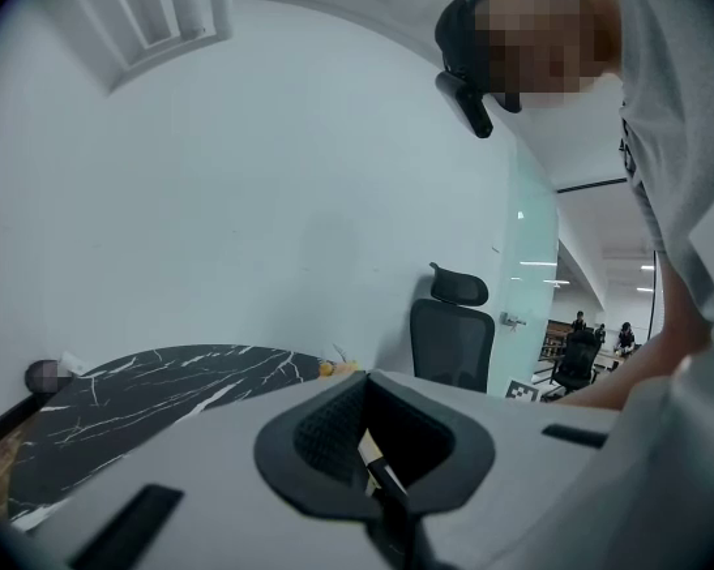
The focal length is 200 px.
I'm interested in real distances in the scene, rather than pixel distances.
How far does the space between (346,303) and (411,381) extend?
689mm

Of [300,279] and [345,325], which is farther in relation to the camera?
[345,325]

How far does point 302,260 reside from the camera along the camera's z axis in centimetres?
71.2

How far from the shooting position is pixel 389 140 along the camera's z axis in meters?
0.778

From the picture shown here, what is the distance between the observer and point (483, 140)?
98.9 centimetres

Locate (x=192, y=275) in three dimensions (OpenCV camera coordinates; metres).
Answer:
(-0.578, -0.029, 0.586)

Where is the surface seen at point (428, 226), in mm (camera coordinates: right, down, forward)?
(341, -281, 881)

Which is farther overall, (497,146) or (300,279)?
(497,146)

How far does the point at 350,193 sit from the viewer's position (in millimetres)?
747

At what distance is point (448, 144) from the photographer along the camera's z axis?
2.918 feet

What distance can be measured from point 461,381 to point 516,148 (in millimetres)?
1790

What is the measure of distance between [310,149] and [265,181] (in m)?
0.219

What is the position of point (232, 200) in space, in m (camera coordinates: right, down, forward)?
(-0.444, -0.299, 0.609)

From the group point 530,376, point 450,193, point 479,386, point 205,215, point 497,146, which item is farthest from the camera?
point 530,376

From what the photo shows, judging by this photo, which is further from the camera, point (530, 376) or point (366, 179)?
point (530, 376)

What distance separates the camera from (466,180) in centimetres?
94.9

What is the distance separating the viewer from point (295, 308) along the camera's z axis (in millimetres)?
717

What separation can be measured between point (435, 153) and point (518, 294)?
1.095 metres

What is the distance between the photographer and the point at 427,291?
2.985 feet

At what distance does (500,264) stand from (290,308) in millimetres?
1253

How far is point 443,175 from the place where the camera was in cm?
88.9

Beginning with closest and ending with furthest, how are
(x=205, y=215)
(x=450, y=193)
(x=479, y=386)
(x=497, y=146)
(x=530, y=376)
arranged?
(x=205, y=215) < (x=479, y=386) < (x=450, y=193) < (x=497, y=146) < (x=530, y=376)

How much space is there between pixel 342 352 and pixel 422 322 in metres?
0.339
